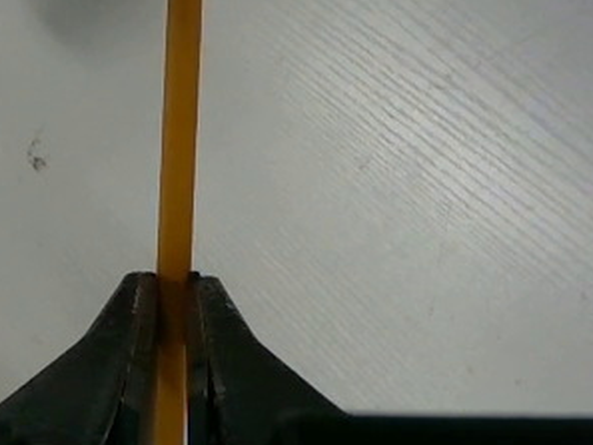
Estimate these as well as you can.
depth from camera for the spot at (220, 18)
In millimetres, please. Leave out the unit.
379
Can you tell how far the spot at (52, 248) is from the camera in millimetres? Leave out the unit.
361
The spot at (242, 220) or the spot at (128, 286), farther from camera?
spot at (242, 220)
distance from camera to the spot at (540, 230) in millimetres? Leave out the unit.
333
